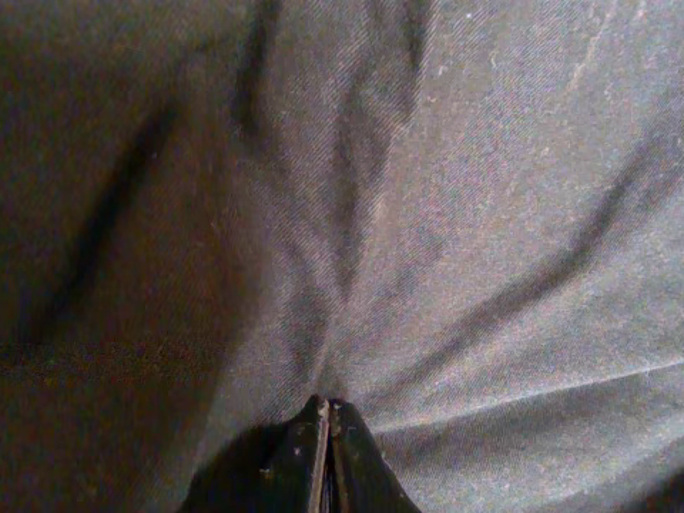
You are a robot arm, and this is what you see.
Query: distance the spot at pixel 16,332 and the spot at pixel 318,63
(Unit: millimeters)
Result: 77mm
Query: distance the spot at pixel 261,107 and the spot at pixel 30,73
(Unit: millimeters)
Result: 40mm
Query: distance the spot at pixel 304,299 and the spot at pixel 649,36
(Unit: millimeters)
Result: 108mm
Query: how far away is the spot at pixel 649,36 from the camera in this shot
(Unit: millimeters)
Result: 117mm
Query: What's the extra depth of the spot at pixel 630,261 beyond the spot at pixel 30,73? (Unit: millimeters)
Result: 50mm
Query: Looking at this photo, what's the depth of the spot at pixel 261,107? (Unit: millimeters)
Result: 90mm
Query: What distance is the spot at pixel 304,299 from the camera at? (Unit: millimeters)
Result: 100mm
